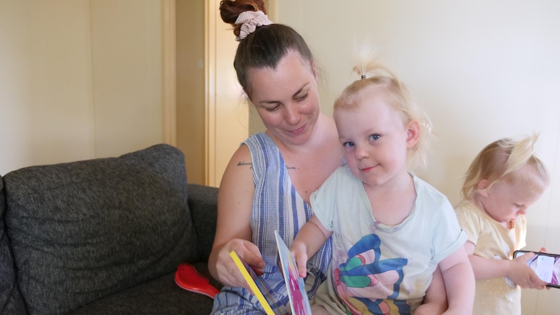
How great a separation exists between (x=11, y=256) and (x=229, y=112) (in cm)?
302

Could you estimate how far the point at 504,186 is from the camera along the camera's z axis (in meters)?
1.27

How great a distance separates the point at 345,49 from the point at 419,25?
1.30 ft

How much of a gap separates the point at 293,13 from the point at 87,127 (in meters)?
2.56

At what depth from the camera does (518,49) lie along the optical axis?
1.63 meters

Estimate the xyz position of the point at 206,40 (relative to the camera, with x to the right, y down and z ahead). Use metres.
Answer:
(-0.71, -1.14, 3.85)

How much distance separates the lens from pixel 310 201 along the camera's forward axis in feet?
3.48

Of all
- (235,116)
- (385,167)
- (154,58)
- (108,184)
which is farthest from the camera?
(235,116)

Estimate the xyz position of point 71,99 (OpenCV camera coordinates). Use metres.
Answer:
(-1.95, -0.55, 3.69)

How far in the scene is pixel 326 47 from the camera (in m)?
2.15

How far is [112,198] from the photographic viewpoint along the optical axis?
1561mm

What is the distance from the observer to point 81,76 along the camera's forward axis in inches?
149

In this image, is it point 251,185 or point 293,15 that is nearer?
point 251,185

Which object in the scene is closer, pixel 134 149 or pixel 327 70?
pixel 327 70

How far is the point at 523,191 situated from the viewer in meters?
1.25

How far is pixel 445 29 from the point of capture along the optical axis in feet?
5.82

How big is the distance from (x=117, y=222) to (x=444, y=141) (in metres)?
1.45

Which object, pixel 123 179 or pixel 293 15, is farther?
pixel 293 15

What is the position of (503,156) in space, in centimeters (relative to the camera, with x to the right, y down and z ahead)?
(72, 0, 128)

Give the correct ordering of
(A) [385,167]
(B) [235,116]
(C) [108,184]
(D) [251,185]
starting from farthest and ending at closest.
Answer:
1. (B) [235,116]
2. (C) [108,184]
3. (D) [251,185]
4. (A) [385,167]

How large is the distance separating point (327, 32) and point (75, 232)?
1553 mm

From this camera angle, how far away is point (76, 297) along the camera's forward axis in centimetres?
145

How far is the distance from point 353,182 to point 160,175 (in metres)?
1.04
